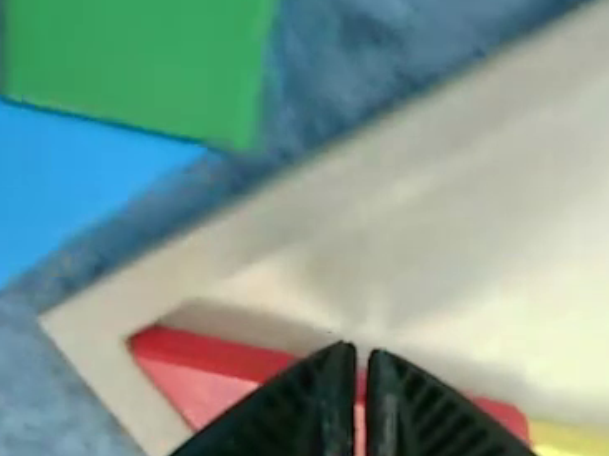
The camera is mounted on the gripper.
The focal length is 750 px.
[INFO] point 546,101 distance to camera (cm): 10.8
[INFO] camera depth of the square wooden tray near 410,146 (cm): 11.1
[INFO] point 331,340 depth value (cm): 13.0
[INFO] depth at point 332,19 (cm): 11.2
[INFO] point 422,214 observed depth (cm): 12.0
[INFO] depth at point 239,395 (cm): 12.5
